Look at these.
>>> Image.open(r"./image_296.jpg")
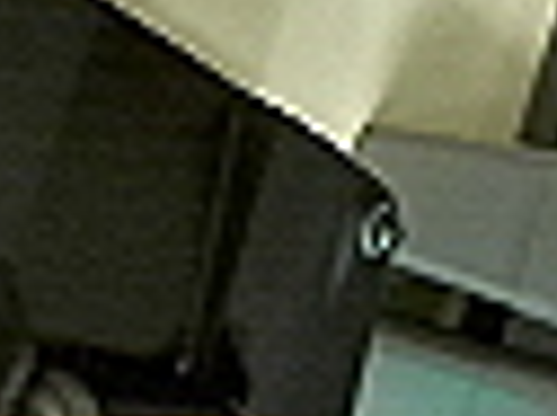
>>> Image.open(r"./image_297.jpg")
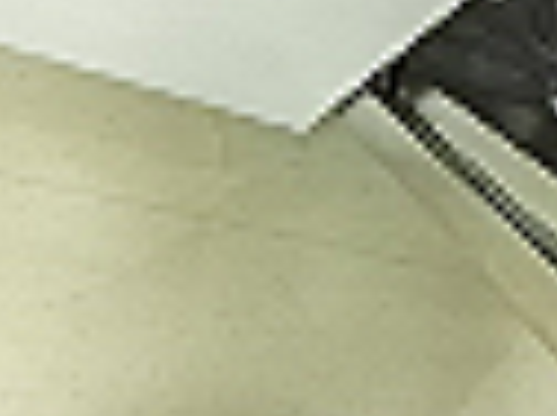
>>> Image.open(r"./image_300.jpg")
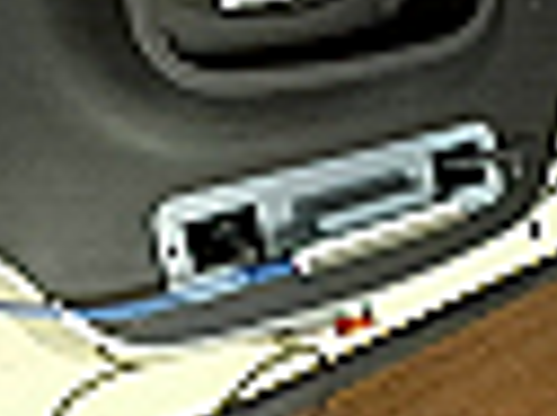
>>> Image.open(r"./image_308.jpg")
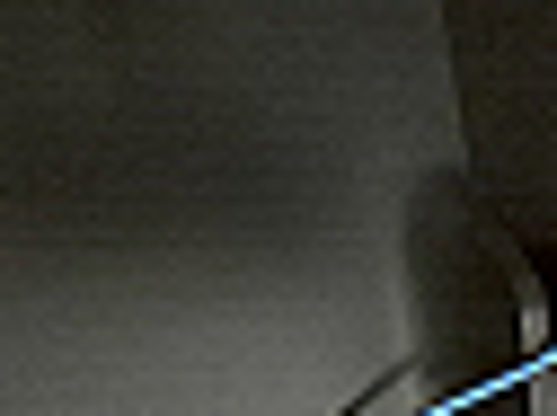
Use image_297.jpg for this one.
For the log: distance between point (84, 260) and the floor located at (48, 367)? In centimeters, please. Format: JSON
{"answer_cm": 11}
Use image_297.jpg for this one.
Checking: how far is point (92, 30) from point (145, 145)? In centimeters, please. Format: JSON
{"answer_cm": 18}
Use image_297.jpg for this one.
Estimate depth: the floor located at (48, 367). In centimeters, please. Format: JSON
{"answer_cm": 86}
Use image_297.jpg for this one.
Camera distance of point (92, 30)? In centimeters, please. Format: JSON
{"answer_cm": 79}
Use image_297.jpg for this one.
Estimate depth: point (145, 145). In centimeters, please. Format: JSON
{"answer_cm": 94}
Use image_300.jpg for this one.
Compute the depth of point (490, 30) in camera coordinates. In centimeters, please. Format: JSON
{"answer_cm": 51}
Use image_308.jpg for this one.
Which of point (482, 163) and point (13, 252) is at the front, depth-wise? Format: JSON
{"answer": "point (13, 252)"}
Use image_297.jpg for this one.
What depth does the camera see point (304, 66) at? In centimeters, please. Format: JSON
{"answer_cm": 77}
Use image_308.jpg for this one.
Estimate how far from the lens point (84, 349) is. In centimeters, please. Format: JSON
{"answer_cm": 30}
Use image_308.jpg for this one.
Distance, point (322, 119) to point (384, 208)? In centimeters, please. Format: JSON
{"answer_cm": 4}
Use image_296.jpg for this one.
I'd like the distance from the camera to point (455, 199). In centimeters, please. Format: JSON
{"answer_cm": 109}
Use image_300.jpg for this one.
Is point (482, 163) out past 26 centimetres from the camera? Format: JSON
{"answer": true}
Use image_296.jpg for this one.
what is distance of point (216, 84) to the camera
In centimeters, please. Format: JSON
{"answer_cm": 72}
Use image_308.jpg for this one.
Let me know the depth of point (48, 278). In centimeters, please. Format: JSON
{"answer_cm": 30}
